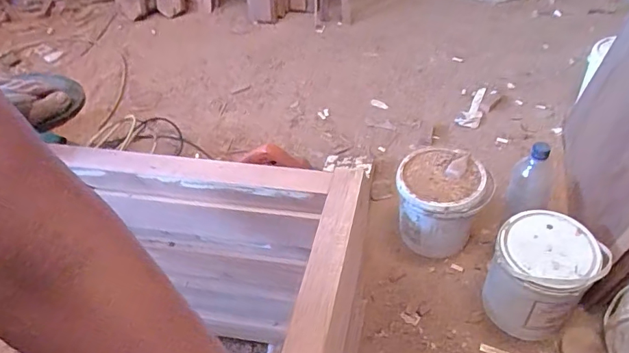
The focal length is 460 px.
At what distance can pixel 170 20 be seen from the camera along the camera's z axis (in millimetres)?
2398

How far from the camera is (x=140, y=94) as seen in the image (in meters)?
1.85

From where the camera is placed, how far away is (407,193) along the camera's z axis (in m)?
0.97

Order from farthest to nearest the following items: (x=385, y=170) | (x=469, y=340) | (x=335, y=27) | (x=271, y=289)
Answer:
1. (x=335, y=27)
2. (x=385, y=170)
3. (x=469, y=340)
4. (x=271, y=289)

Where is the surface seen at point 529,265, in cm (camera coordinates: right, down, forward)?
(39.1, 16.3, 80.8)

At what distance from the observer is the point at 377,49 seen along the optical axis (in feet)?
6.62

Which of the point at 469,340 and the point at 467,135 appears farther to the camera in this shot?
the point at 467,135

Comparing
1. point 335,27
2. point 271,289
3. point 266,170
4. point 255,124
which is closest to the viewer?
point 266,170

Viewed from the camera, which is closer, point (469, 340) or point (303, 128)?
point (469, 340)

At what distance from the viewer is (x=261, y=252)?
657mm

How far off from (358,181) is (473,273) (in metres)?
0.63

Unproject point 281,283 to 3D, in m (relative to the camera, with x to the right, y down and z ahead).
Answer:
(-0.051, 0.166, 0.715)

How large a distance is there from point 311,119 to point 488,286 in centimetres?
85.9

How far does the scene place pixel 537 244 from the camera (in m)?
0.84

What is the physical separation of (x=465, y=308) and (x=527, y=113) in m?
0.87

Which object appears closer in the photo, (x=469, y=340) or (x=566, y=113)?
(x=469, y=340)

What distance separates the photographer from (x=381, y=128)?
1.49m

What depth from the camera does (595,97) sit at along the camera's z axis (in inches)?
51.19

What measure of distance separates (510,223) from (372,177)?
1.603 feet

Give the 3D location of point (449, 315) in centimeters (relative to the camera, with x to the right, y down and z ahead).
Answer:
(29.2, 30.0, 96.9)

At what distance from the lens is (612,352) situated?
81.8 centimetres

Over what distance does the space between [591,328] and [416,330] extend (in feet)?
1.17

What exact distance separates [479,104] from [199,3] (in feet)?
5.04
